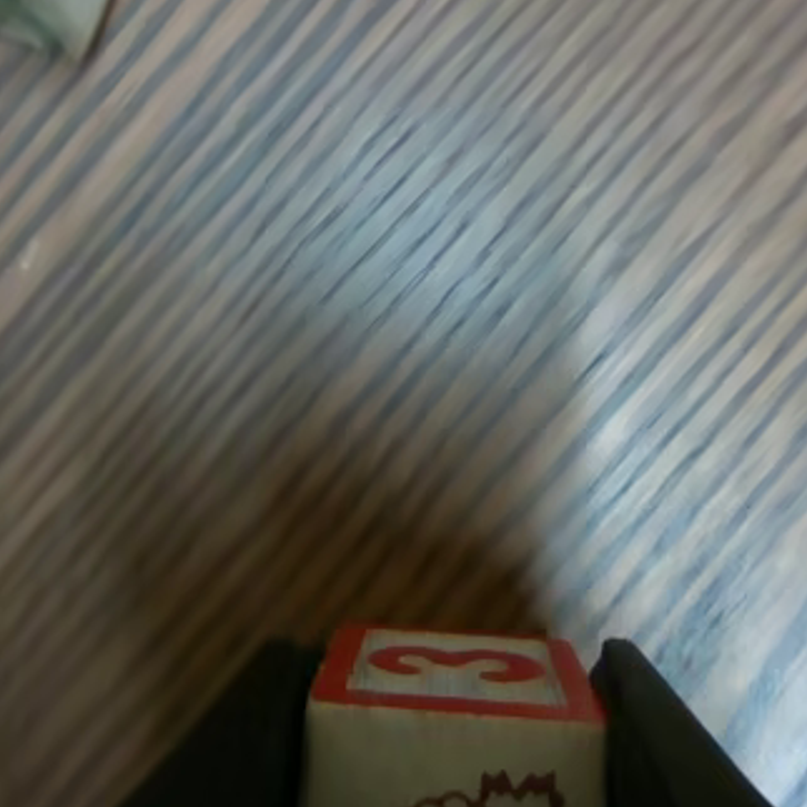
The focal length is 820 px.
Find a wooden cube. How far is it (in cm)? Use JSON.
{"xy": [457, 720], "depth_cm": 7.6}
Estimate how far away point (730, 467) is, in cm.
10.8
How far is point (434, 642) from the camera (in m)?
0.094
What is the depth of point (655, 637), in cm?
10.8
